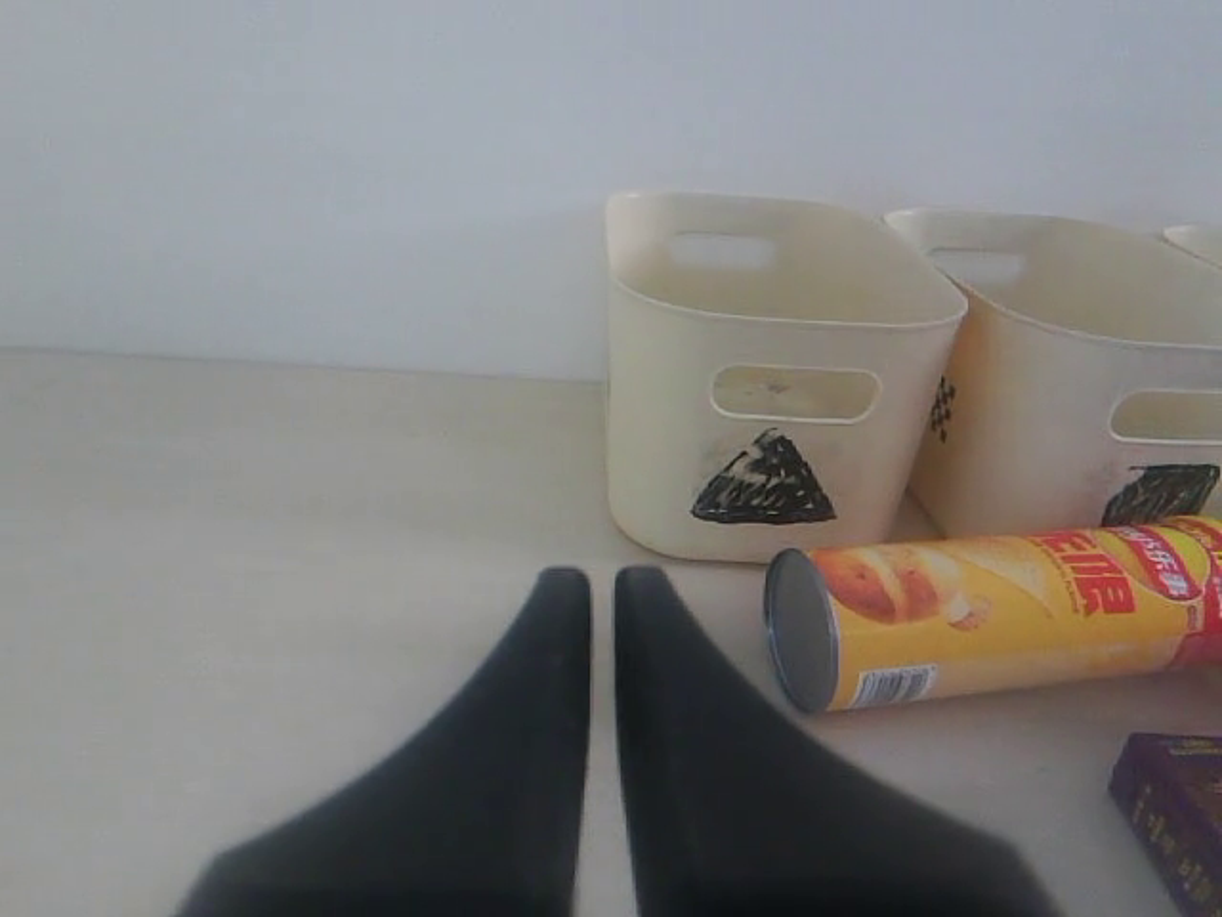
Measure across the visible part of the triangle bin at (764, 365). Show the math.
True size ≈ 16.1 cm
Edges: (608, 377), (938, 377)
Apparent size = 938 - 608 = 330 px
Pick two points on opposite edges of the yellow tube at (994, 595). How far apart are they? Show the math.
True size ≈ 6.5 cm
Edges: (990, 537), (1003, 689)
Apparent size = sqrt((1003 - 990)^2 + (689 - 537)^2) = 153 px
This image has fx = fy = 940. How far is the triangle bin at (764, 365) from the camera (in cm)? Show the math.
Distance from the camera = focal length * true size / apparent size = 940 * 16.1 / 330 = 45.9 cm
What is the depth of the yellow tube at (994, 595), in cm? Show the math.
Distance from the camera = focal length * true size / apparent size = 940 * 6.5 / 153 = 39.9 cm
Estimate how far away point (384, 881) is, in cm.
5.2
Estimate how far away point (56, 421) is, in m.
0.58
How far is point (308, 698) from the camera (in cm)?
38.8
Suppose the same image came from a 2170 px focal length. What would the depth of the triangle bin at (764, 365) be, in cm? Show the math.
Distance from the camera = focal length * true size / apparent size = 2170 * 16.1 / 330 = 105.9 cm
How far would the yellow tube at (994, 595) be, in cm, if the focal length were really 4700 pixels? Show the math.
Distance from the camera = focal length * true size / apparent size = 4700 * 6.5 / 153 = 199.7 cm
